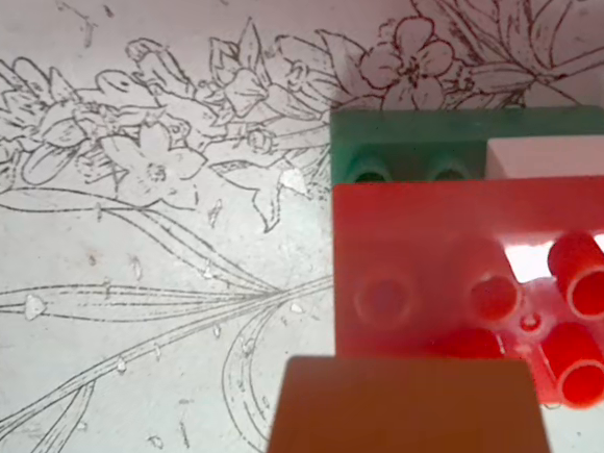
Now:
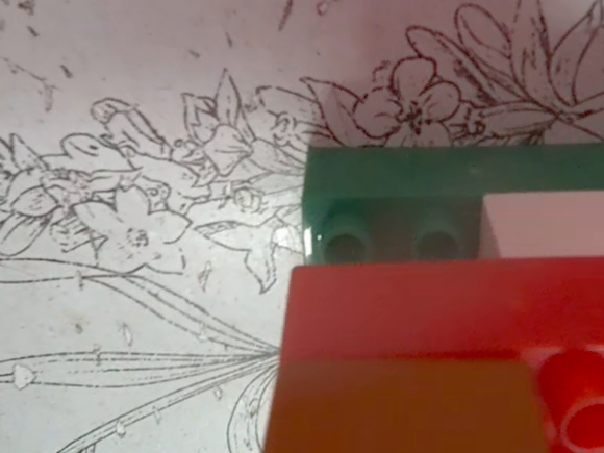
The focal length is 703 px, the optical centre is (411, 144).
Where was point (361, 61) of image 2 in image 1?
[370, 18]
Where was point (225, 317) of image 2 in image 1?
[230, 255]
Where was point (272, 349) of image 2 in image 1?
[272, 289]
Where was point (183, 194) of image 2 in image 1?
[202, 132]
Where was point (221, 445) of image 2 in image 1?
[215, 385]
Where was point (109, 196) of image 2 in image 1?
[135, 131]
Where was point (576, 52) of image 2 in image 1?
[554, 21]
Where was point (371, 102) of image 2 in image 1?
[376, 55]
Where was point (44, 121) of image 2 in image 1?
[82, 56]
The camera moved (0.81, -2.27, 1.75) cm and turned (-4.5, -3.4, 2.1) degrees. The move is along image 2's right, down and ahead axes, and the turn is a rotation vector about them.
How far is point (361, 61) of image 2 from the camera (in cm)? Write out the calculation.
Match in image 1: (370, 18)
Lens distortion: small, but non-square pixels can throw off triangulation
Depth by eye ≈ 13.3 cm
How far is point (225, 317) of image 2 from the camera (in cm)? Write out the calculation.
Match in image 1: (230, 255)
Lens distortion: small, but non-square pixels can throw off triangulation
Depth by eye ≈ 15.5 cm
